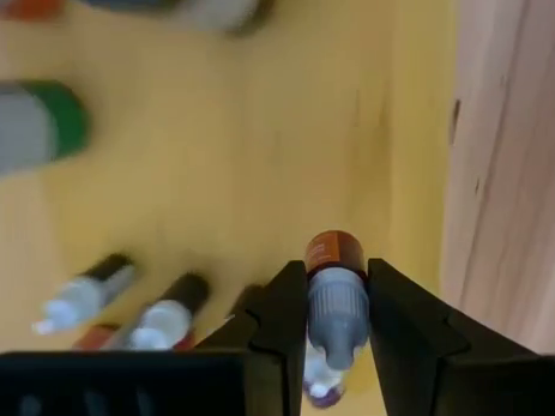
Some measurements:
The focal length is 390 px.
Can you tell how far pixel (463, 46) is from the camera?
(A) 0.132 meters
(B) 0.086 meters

(A) 0.132 meters

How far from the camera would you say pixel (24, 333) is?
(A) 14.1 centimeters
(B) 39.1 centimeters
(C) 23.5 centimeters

(C) 23.5 centimeters

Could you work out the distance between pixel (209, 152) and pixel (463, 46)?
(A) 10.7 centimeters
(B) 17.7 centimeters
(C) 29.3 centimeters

(A) 10.7 centimeters

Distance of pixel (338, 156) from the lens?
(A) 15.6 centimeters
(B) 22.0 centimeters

(A) 15.6 centimeters

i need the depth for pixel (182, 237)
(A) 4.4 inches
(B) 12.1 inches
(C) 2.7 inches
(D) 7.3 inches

(D) 7.3 inches

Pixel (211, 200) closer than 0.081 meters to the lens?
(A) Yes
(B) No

(B) No

